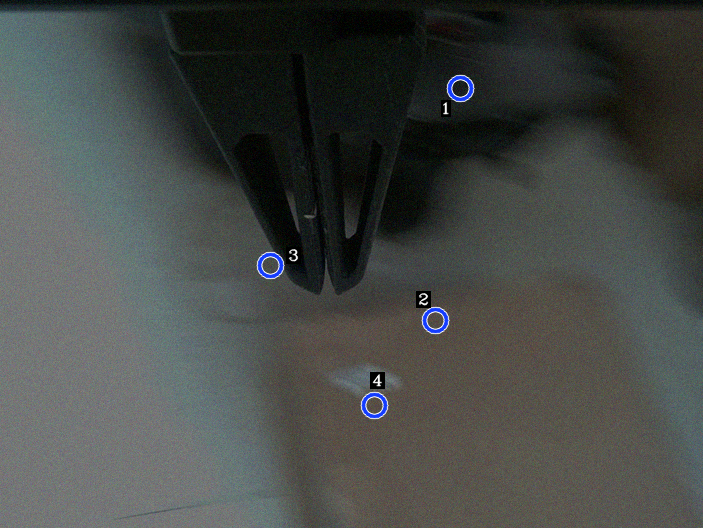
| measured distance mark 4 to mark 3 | 10.5 in |
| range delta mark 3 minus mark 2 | 6.3 in |
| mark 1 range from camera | 17.8 in |
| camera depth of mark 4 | 15.7 in |
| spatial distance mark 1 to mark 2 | 8.9 in |
